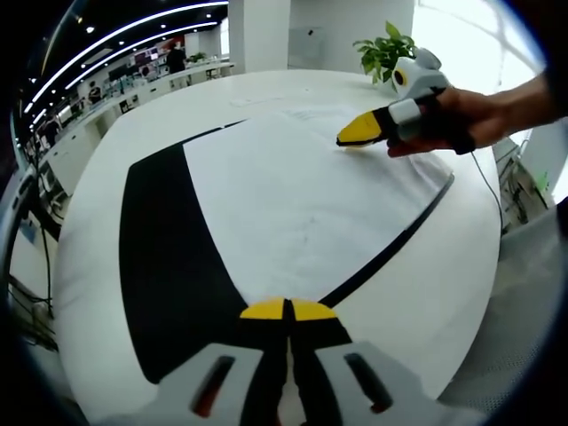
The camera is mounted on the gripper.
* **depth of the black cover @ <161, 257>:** 14 cm.
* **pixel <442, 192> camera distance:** 21 cm.
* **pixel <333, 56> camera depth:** 208 cm.
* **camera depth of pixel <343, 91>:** 52 cm.
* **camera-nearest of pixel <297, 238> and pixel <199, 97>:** Pixel <297, 238>.
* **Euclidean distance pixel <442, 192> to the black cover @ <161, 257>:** 36 cm.
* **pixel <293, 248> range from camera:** 15 cm.
